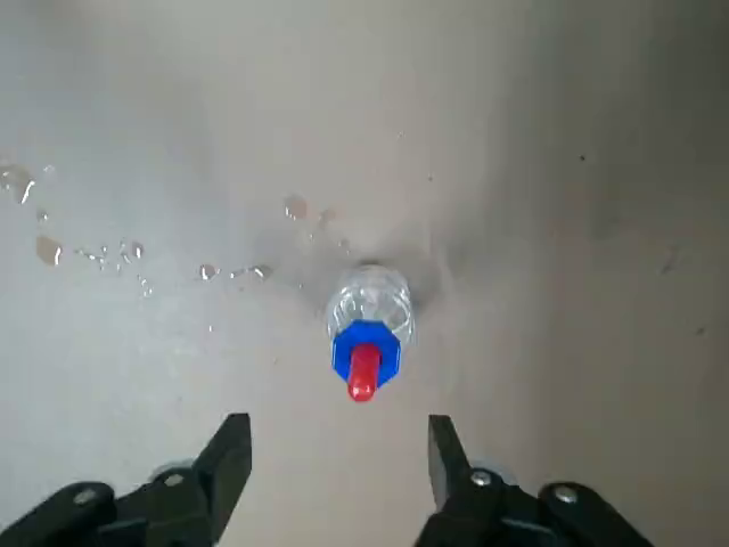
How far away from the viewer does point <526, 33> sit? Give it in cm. Estimated at 28.4 cm.
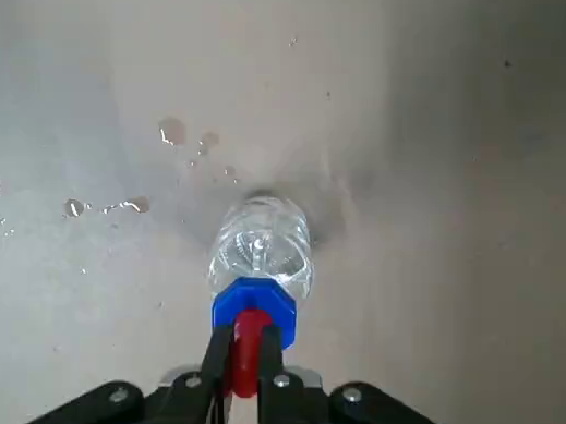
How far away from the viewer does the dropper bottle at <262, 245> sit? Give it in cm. Estimated at 21.1 cm.
